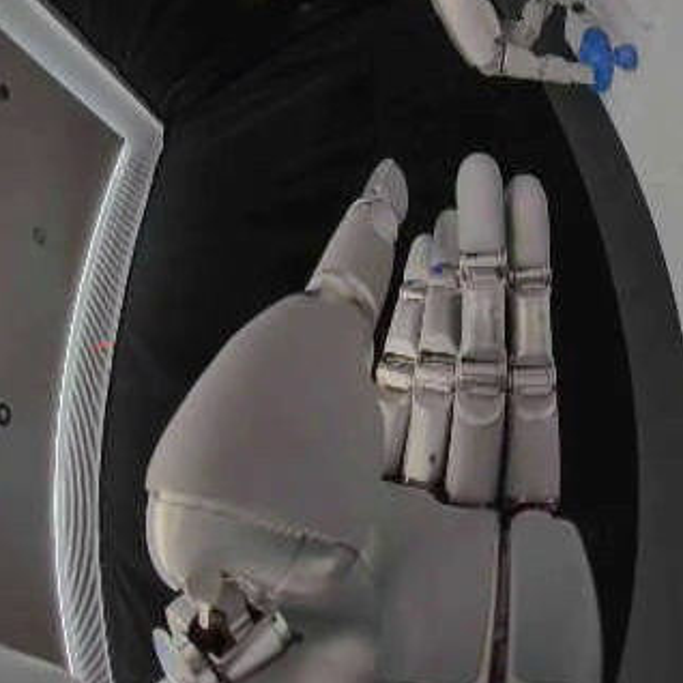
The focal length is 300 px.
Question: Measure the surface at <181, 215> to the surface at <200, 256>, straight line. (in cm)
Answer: 29.0

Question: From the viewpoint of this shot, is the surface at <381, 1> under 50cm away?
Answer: no

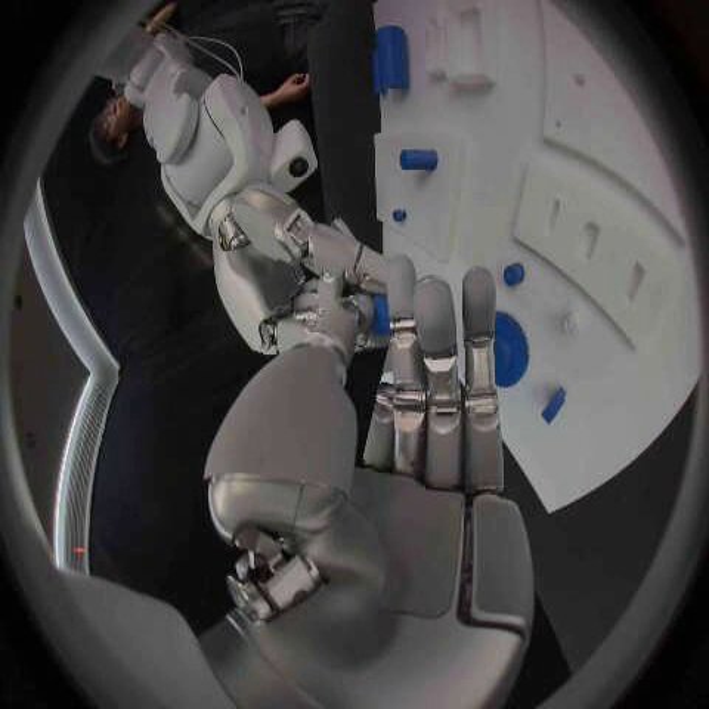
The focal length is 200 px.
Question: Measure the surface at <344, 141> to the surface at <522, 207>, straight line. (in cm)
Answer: 35.4

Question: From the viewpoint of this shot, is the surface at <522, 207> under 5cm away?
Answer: no

